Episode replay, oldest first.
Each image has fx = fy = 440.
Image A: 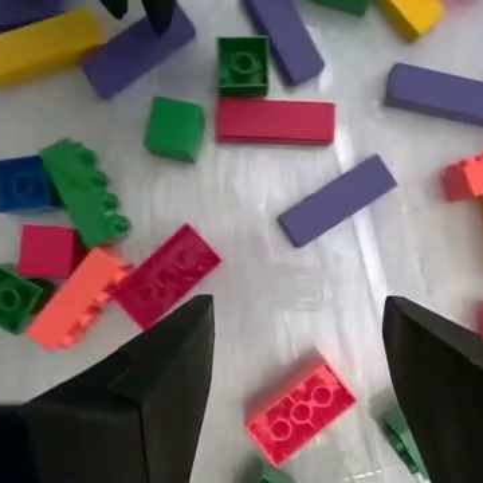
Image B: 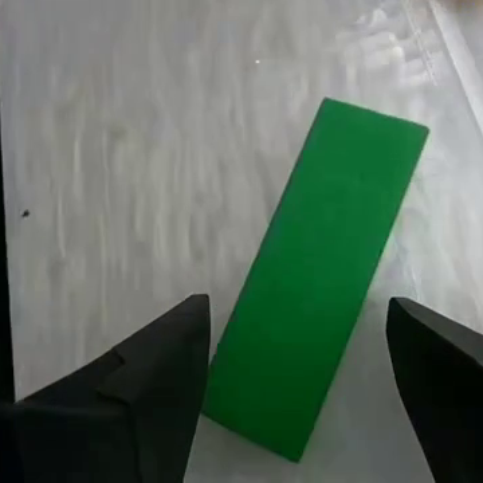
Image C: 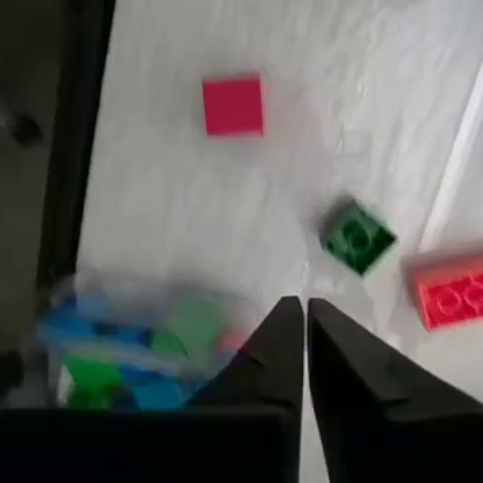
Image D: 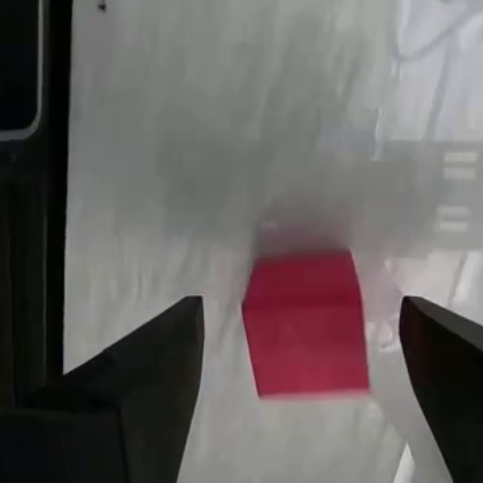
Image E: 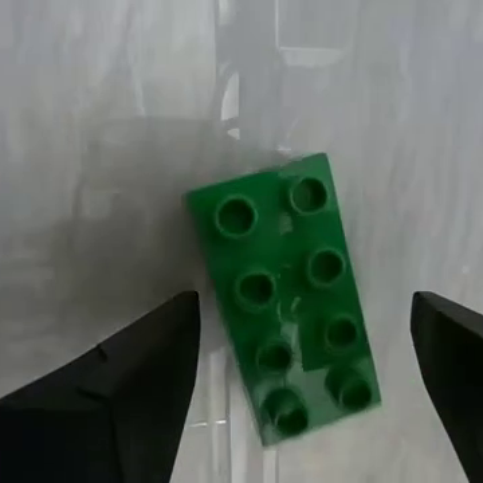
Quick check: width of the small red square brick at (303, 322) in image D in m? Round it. around 0.03m
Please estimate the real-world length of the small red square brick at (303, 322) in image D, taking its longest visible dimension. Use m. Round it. around 0.04m
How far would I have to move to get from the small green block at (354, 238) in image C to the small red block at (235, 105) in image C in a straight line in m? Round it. around 0.10m
